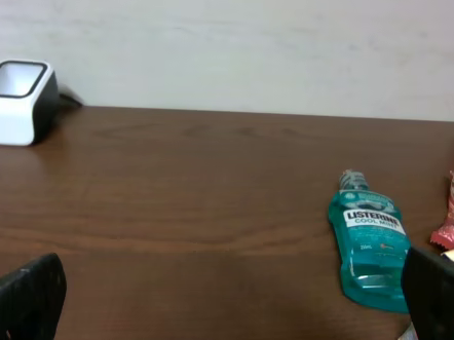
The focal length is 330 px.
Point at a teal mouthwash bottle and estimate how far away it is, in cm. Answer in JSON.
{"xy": [364, 213], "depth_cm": 33.8}
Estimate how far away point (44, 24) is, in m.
0.530
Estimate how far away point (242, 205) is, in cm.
39.0
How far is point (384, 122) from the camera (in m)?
0.641
